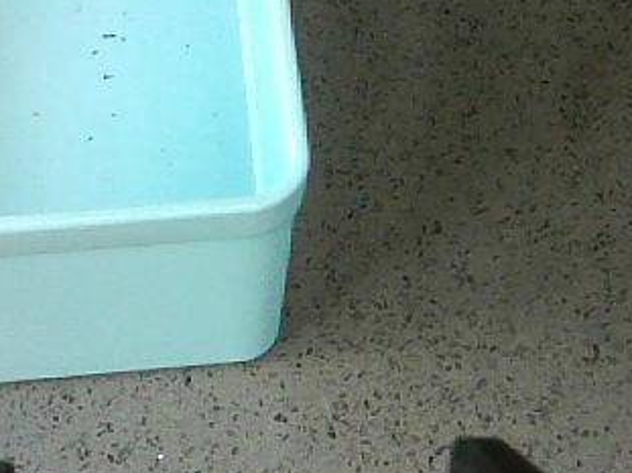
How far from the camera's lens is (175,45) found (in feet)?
1.251

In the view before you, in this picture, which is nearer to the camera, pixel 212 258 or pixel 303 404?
pixel 212 258

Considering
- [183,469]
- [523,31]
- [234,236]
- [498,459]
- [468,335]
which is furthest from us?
[523,31]

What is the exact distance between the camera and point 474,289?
12.98 inches

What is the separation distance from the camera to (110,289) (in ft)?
0.825

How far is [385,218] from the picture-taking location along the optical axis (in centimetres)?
34.4

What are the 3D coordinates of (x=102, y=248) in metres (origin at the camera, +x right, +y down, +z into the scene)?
(-0.050, 0.003, 0.233)

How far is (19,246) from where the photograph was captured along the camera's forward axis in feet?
0.748

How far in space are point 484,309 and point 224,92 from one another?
12.5cm

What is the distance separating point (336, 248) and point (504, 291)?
57 millimetres

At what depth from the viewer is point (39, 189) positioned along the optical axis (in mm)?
348

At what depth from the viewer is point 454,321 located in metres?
0.323

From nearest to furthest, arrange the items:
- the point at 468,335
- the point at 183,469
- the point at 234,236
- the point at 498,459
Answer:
the point at 498,459 < the point at 234,236 < the point at 183,469 < the point at 468,335

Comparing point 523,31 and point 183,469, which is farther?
point 523,31

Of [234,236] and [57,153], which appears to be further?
[57,153]

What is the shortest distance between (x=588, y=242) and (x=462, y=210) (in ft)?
0.139

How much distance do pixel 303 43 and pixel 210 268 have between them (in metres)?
0.164

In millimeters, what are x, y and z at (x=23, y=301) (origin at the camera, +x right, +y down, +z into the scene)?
(-76, 17, 254)

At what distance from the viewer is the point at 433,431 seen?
0.303m

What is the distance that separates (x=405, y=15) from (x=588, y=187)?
0.332 ft

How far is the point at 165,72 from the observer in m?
0.375

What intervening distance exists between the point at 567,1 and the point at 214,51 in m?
0.139

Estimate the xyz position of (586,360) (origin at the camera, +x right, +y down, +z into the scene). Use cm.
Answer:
(8.4, 3.9, 31.6)
